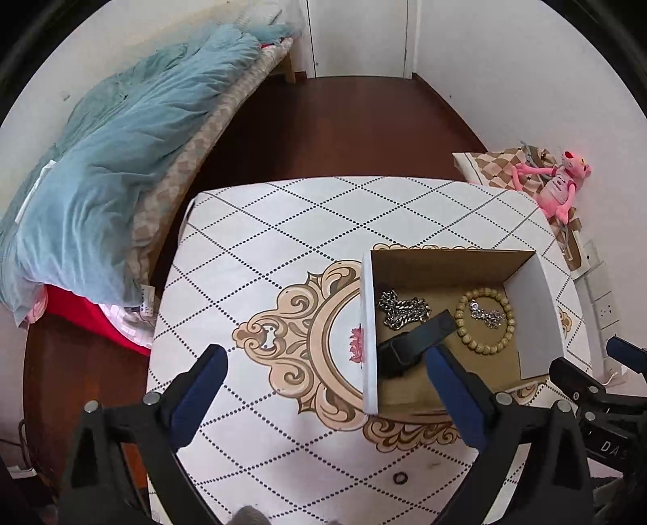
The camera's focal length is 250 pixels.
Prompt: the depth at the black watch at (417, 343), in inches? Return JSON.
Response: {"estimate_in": 6.8}

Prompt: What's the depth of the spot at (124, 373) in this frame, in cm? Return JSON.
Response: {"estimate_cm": 63.4}

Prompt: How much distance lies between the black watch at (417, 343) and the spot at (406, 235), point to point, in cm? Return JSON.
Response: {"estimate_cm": 14.8}

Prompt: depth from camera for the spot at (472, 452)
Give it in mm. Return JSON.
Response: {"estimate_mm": 162}

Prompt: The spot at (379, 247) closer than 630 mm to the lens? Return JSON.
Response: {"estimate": true}

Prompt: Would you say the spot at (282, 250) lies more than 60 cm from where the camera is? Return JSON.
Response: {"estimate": false}

